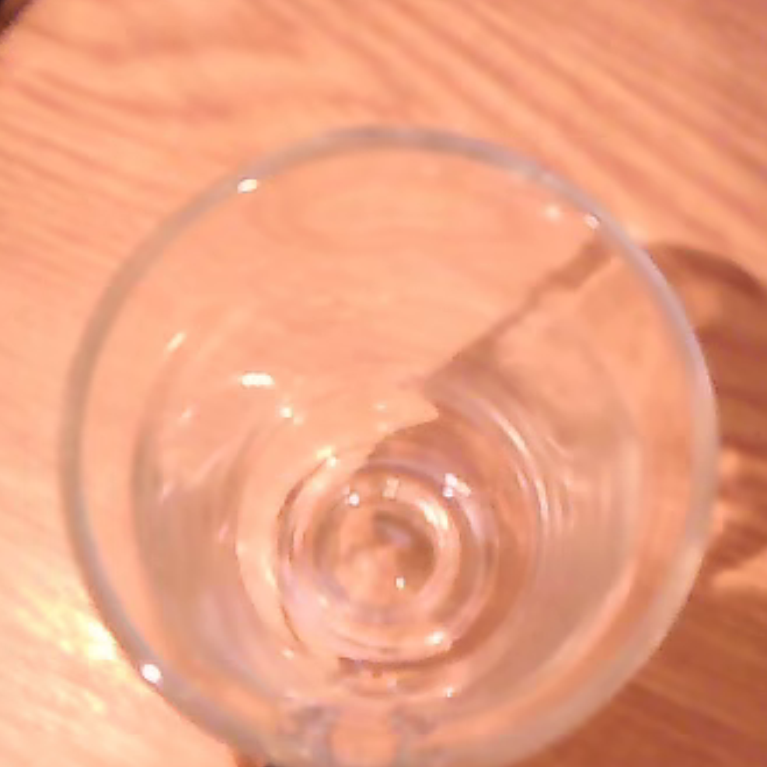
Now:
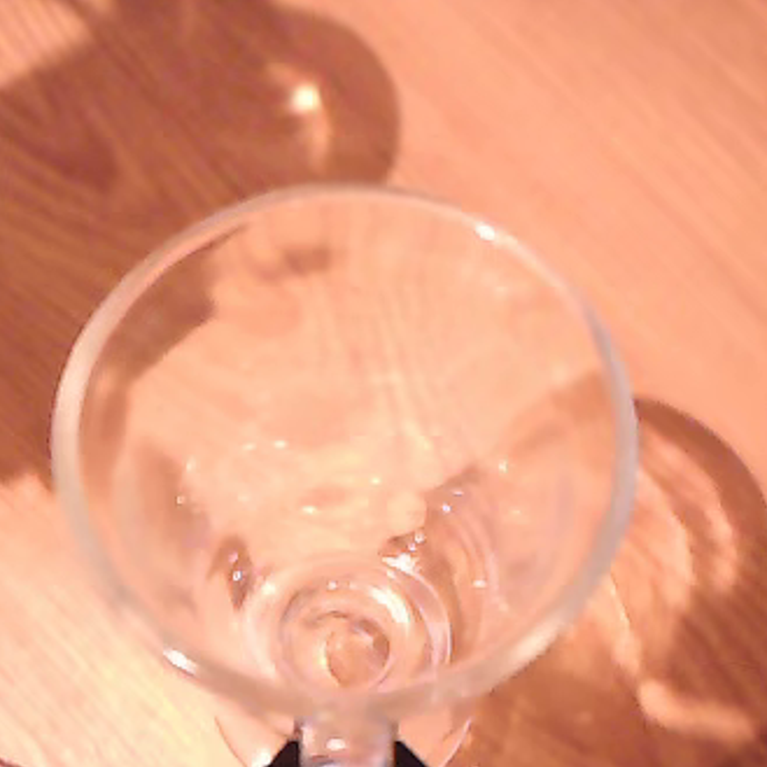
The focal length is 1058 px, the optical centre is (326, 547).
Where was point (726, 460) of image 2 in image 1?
out of view
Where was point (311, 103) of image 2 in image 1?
out of view
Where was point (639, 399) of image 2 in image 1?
out of view
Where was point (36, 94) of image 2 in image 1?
out of view
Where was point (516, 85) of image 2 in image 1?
out of view
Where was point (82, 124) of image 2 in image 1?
out of view
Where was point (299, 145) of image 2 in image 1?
out of view
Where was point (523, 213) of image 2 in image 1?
out of view
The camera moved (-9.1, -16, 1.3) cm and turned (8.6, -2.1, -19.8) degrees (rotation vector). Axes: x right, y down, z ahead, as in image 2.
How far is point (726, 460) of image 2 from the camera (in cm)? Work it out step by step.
Same point in image 1: out of view, so can't triangulate
Depth by eye ~ 24.0 cm
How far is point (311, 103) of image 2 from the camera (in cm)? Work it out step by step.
Same point in image 1: out of view, so can't triangulate
Depth by eye ~ 26.7 cm
